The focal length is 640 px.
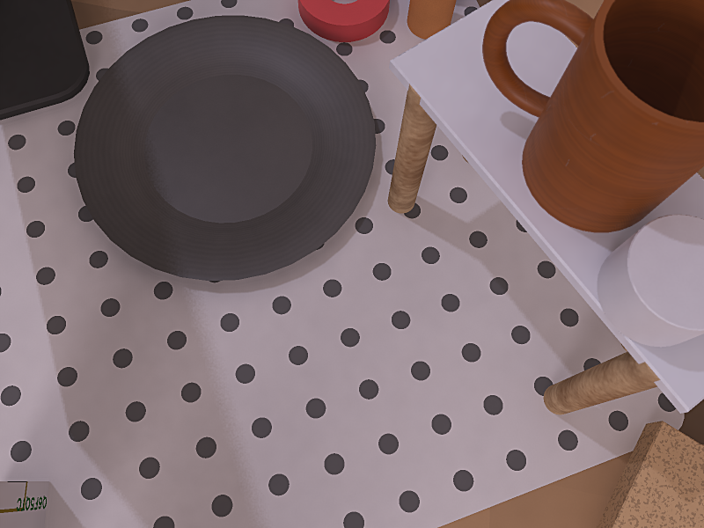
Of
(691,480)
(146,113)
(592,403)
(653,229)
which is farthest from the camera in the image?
(146,113)

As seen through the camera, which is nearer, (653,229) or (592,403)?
(653,229)

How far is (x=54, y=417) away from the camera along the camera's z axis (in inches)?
15.41

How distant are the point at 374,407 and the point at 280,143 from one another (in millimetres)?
194

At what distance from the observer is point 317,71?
462mm

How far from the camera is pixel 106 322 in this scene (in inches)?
16.19

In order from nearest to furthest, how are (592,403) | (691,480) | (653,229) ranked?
(653,229)
(592,403)
(691,480)

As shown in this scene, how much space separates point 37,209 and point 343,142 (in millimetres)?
215

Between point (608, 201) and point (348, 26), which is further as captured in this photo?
point (348, 26)

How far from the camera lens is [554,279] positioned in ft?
1.40

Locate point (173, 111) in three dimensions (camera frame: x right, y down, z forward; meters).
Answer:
(-0.128, -0.110, 0.458)

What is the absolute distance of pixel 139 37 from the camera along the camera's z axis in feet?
1.58

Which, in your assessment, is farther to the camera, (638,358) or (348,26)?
(348,26)

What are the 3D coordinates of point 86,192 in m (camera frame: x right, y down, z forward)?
(-0.177, -0.048, 0.425)

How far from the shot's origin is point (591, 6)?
19.77 inches

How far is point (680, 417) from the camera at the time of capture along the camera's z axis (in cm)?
40.0

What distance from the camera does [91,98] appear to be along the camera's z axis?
0.45m

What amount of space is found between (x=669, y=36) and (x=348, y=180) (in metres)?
0.23

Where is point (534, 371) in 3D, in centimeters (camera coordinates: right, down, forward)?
(11.7, 6.9, 40.7)

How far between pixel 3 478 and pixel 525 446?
31.6cm

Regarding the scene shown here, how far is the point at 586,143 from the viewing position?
237 mm

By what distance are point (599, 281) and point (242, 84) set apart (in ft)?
0.99

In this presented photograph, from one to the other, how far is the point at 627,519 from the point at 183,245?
314mm
